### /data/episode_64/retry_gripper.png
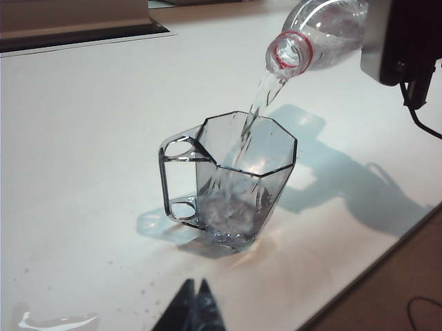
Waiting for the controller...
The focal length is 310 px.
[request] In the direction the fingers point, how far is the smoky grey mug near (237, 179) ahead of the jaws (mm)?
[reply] 124 millimetres
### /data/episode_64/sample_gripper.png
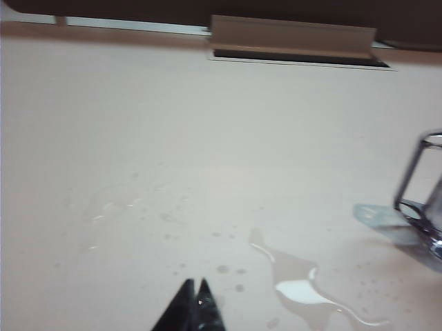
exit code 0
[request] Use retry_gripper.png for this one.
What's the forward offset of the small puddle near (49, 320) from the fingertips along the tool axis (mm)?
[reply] 77 millimetres
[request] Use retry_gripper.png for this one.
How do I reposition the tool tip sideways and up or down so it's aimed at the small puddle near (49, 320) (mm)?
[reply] Left by 118 millimetres, then down by 125 millimetres
